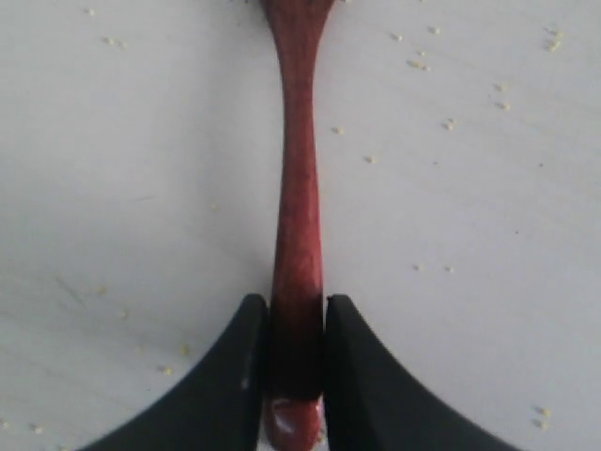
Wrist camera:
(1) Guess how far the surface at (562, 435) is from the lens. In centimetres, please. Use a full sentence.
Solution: From the viewpoint of this photo, the surface at (562, 435) is 12.6 cm away.
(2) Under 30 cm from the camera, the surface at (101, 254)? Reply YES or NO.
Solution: YES
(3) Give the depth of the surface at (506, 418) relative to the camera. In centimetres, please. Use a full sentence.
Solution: The camera is separated from the surface at (506, 418) by 12.7 cm.
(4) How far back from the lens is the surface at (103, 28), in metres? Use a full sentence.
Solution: Along the camera's viewing axis, the surface at (103, 28) is 0.146 m out.
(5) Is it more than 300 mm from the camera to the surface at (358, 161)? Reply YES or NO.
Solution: NO
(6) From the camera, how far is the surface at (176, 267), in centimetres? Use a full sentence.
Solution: The surface at (176, 267) appears at a camera distance of 13.1 cm.
